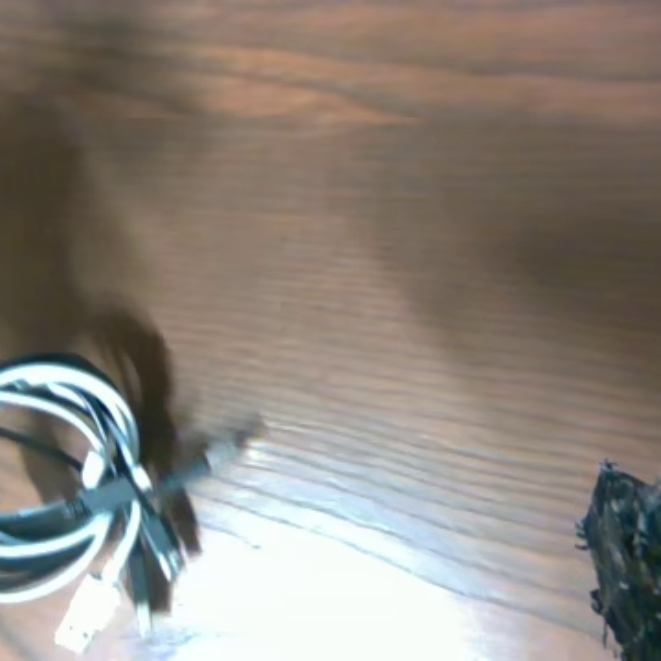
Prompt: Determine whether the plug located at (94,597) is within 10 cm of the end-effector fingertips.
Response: No

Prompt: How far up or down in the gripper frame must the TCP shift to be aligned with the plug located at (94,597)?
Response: 13.1 cm down

